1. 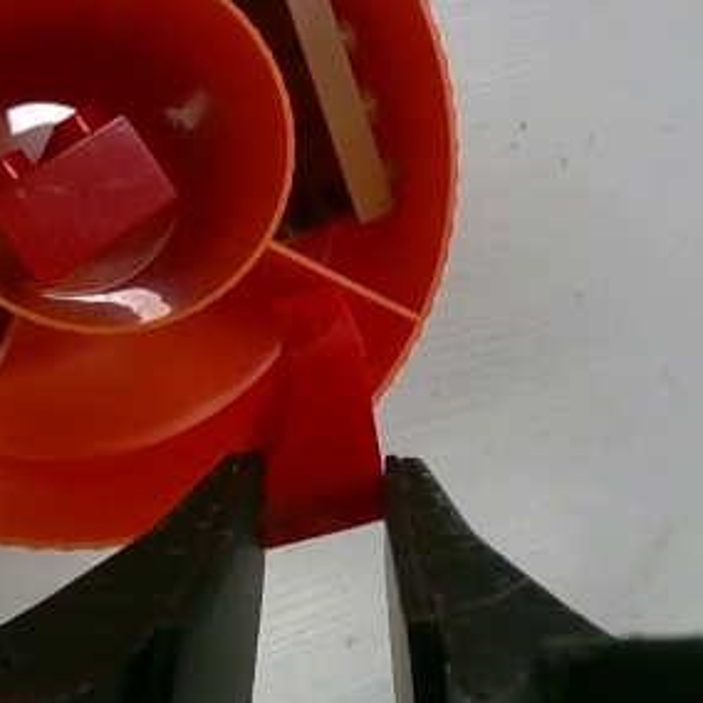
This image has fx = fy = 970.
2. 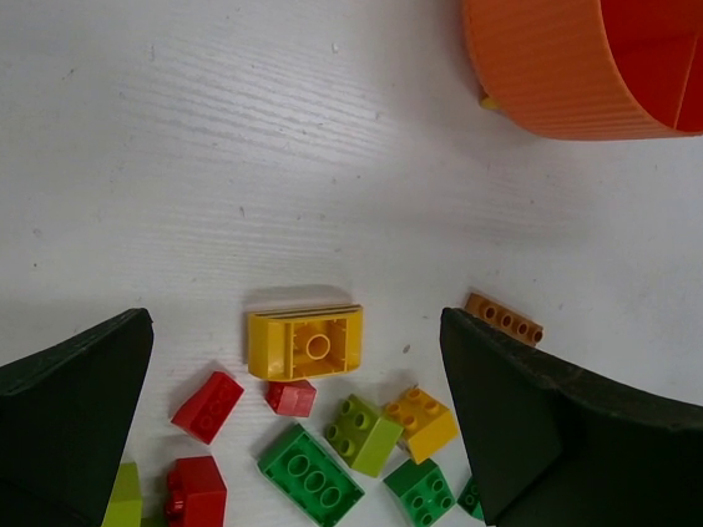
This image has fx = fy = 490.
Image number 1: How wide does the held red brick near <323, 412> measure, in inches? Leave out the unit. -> 0.6
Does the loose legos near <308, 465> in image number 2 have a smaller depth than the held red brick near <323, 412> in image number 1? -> no
